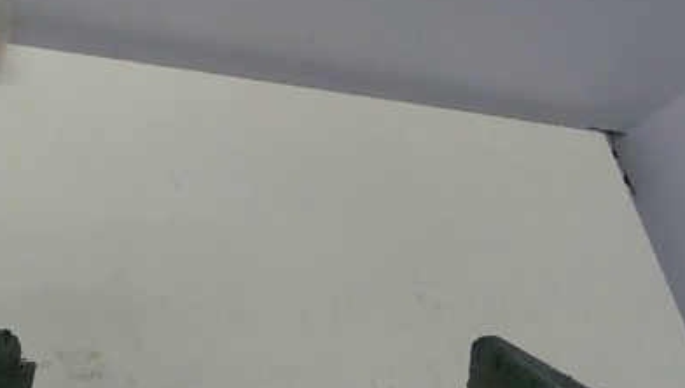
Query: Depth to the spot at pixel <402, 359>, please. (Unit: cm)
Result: Close to 48.6 centimetres.
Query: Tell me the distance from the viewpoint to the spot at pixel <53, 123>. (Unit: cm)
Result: Roughly 44.2 centimetres from the viewpoint.
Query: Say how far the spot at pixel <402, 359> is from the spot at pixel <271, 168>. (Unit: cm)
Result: approx 15.3 centimetres
